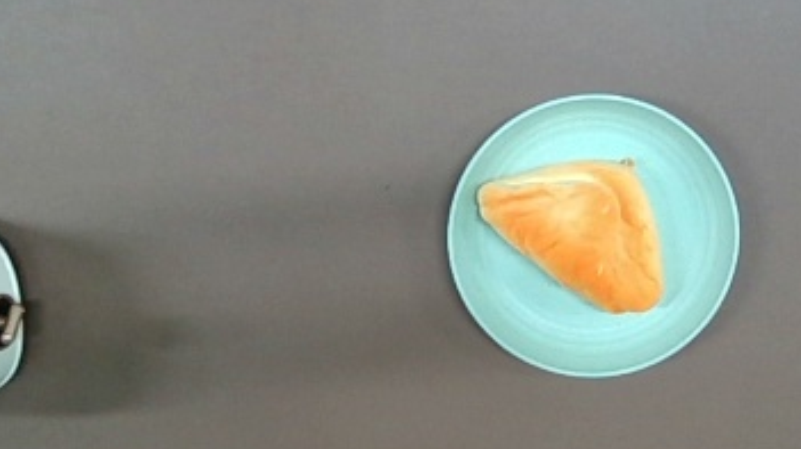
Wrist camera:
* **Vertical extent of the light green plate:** 2.2 cm
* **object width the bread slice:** 9.6 cm
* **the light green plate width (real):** 20.2 cm
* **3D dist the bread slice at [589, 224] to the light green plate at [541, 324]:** 8.5 cm
